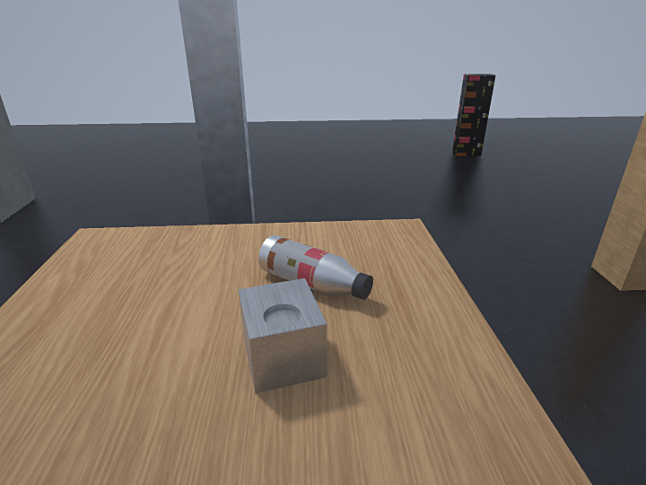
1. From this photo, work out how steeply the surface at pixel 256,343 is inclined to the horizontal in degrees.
90°
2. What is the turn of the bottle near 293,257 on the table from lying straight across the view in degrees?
34°
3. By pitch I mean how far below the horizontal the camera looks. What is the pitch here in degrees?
28°
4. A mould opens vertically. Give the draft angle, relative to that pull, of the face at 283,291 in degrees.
90°
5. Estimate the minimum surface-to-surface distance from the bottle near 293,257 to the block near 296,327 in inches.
2 inches
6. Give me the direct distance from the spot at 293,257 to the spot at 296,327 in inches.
6 inches
